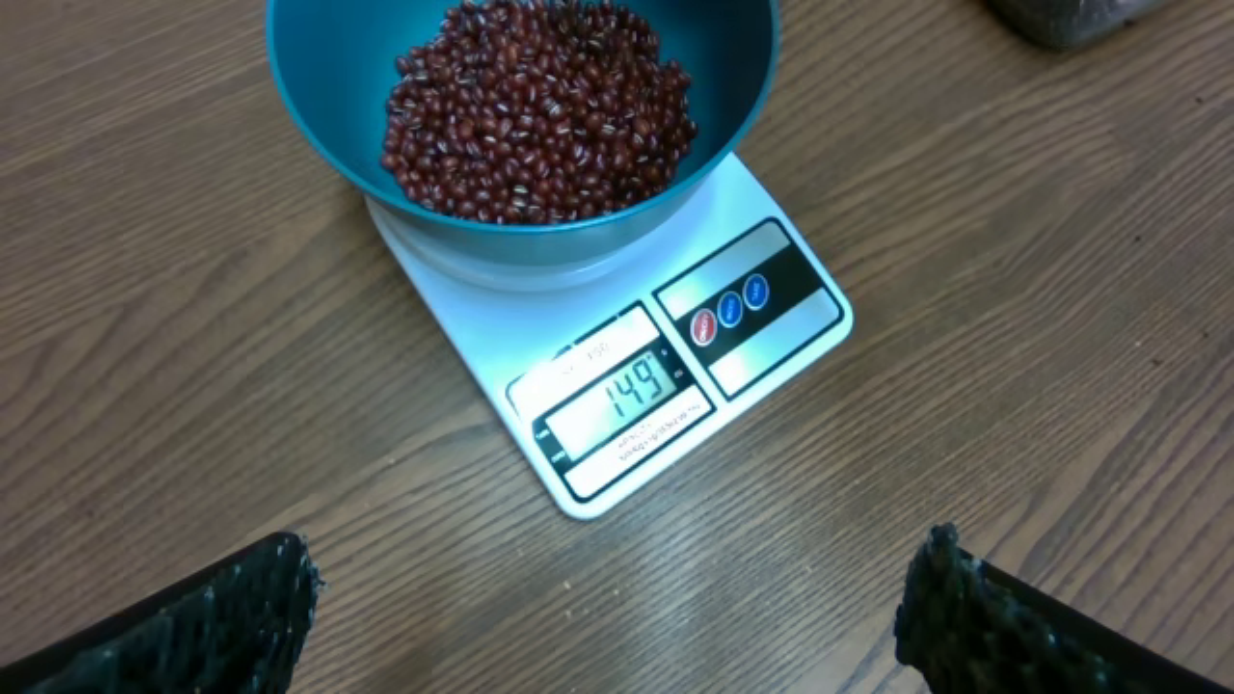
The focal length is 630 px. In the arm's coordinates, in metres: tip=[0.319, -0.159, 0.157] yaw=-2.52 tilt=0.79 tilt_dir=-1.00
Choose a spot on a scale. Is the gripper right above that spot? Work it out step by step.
Scale: at (623, 347)
Where the gripper would land: (594, 567)
Offset right in the picture: about 0.009 m
Offset up in the picture: about 0.086 m
Picture right, in the arm's axes = (cos(yaw), sin(yaw)) = (cos(-2.52), sin(-2.52)) = (-0.813, -0.582)
Picture up, in the arm's axes = (-sin(yaw), cos(yaw)) = (0.582, -0.813)
Move = offset right * picture right + offset up * picture up = 0.009 * (-0.813, -0.582) + 0.086 * (0.582, -0.813) = (0.043, -0.075) m
New position = tip + move = (0.319, -0.159) + (0.043, -0.075) = (0.362, -0.234) m
Length of the move = sqrt(0.043^2 + (-0.075)^2) = 0.086 m
Lined up (within 0.02 m)? 0.086 >= 0.02, so no
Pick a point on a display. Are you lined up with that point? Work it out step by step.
Display: at (623, 396)
Where the gripper would land: (594, 567)
Offset right in the picture: about 0.009 m
Offset up in the picture: about 0.066 m
Picture right, in the arm's axes = (cos(yaw), sin(yaw)) = (cos(-2.52), sin(-2.52)) = (-0.813, -0.582)
Picture up, in the arm's axes = (-sin(yaw), cos(yaw)) = (0.582, -0.813)
Move = offset right * picture right + offset up * picture up = 0.009 * (-0.813, -0.582) + 0.066 * (0.582, -0.813) = (0.031, -0.059) m
New position = tip + move = (0.319, -0.159) + (0.031, -0.059) = (0.350, -0.218) m
Length of the move = sqrt(0.031^2 + (-0.059)^2) = 0.067 m
Lined up (within 0.02 m)? 0.067 >= 0.02, so no
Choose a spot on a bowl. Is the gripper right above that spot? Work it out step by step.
Bowl: at (336, 39)
Where the gripper would land: (594, 567)
Offset right in the picture: about -0.101 m
Offset up in the picture: about 0.180 m
Picture right, in the arm's axes = (cos(yaw), sin(yaw)) = (cos(-2.52), sin(-2.52)) = (-0.813, -0.582)
Picture up, in the arm's axes = (-sin(yaw), cos(yaw)) = (0.582, -0.813)
Move = offset right * picture right + offset up * picture up = -0.101 * (-0.813, -0.582) + 0.180 * (0.582, -0.813) = (0.187, -0.088) m
New position = tip + move = (0.319, -0.159) + (0.187, -0.088) = (0.506, -0.247) m
Length of the move = sqrt(0.187^2 + (-0.088)^2) = 0.207 m
Lined up (within 0.02 m)? 0.207 >= 0.02, so no
